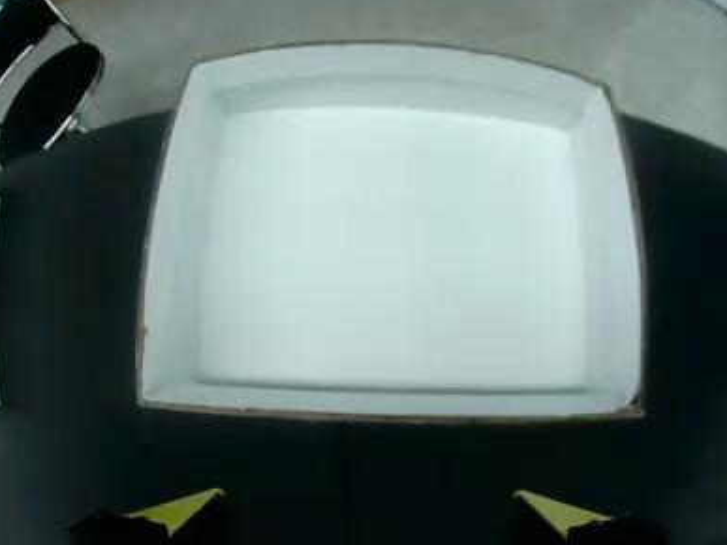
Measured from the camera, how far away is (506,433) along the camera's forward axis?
0.324m

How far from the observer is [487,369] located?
33.5 centimetres

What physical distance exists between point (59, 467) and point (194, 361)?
249mm

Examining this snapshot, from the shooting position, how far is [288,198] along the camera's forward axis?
371 mm

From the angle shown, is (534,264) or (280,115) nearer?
(534,264)

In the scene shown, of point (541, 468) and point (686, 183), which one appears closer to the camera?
point (541, 468)

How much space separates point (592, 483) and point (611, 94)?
37.9cm

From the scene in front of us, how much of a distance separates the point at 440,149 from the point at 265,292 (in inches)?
8.55

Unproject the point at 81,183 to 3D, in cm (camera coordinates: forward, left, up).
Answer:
(39.1, 34.1, 12.8)

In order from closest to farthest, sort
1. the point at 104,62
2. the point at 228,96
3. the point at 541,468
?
the point at 541,468 < the point at 228,96 < the point at 104,62

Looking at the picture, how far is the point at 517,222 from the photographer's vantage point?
0.362 metres

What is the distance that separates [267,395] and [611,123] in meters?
0.368

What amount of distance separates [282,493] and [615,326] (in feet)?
1.093

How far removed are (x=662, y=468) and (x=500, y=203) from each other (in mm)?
343

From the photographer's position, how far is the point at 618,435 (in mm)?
318

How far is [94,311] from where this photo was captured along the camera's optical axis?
359 mm

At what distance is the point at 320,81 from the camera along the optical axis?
1.131 feet

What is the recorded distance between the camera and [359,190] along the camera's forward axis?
371 mm

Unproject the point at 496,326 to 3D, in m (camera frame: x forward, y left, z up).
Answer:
(0.342, -0.121, -0.046)

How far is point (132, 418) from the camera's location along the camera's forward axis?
0.336 meters

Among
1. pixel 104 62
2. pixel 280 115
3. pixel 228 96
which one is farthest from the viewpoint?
pixel 104 62

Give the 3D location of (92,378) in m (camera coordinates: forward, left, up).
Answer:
(0.345, 0.293, -0.099)

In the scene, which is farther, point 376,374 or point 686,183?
point 686,183
